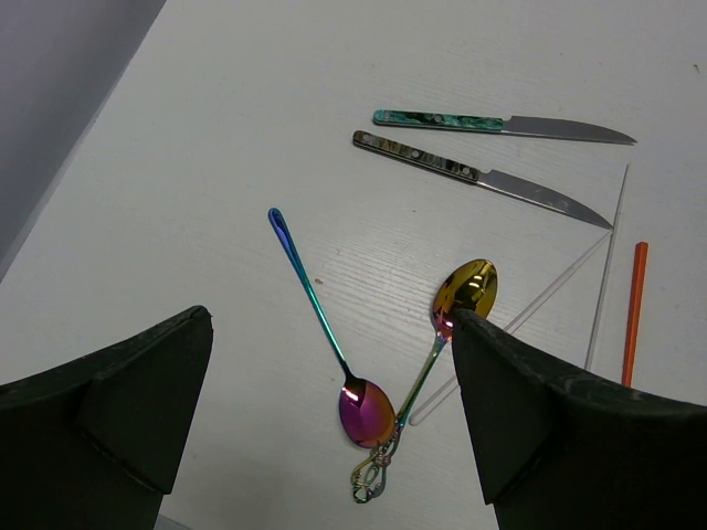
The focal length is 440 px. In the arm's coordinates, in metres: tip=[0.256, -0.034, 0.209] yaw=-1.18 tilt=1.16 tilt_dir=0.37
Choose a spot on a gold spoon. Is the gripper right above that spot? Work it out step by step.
Gold spoon: pixel (470, 287)
Where the gripper would land: (332, 359)
Gap right in the image ≈ 0.103 m
Gap up in the image ≈ 0.051 m
Image right, in the arm's axes = (cos(yaw), sin(yaw)) = (cos(-1.18), sin(-1.18)) = (0.381, -0.925)
Image up, in the arm's axes = (-sin(yaw), cos(yaw)) = (0.925, 0.381)
Move = gap right × image right + gap up × image up = 0.103 × (0.381, -0.925) + 0.051 × (0.925, 0.381) = (0.086, -0.076) m
New position = tip + move = (0.256, -0.034) + (0.086, -0.076) = (0.342, -0.110) m
Length of the move = √(0.086² + (-0.076)²) = 0.115 m
Lined up (within 0.02 m)? 0.115 ≥ 0.02, so no
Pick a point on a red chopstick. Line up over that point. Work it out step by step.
Red chopstick: pixel (642, 248)
Where the gripper would land: (332, 359)
Gap right in the image ≈ 0.260 m
Gap up in the image ≈ 0.090 m
Image right, in the arm's axes = (cos(yaw), sin(yaw)) = (cos(-1.18), sin(-1.18)) = (0.381, -0.925)
Image up, in the arm's axes = (-sin(yaw), cos(yaw)) = (0.925, 0.381)
Move = gap right × image right + gap up × image up = 0.260 × (0.381, -0.925) + 0.090 × (0.925, 0.381) = (0.182, -0.206) m
New position = tip + move = (0.256, -0.034) + (0.182, -0.206) = (0.438, -0.240) m
Length of the move = √(0.182² + (-0.206)²) = 0.275 m
Lined up before the move (within 0.02 m)? 0.275 ≥ 0.02, so no
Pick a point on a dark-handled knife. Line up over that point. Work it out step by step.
Dark-handled knife: pixel (497, 181)
Where the gripper would land: (332, 359)
Gap right in the image ≈ 0.142 m
Gap up in the image ≈ 0.151 m
Image right, in the arm's axes = (cos(yaw), sin(yaw)) = (cos(-1.18), sin(-1.18)) = (0.381, -0.925)
Image up, in the arm's axes = (-sin(yaw), cos(yaw)) = (0.925, 0.381)
Move = gap right × image right + gap up × image up = 0.142 × (0.381, -0.925) + 0.151 × (0.925, 0.381) = (0.194, -0.074) m
New position = tip + move = (0.256, -0.034) + (0.194, -0.074) = (0.450, -0.108) m
Length of the move = √(0.194² + (-0.074)²) = 0.208 m
Lined up before the move (within 0.02 m)? 0.208 ≥ 0.02, so no
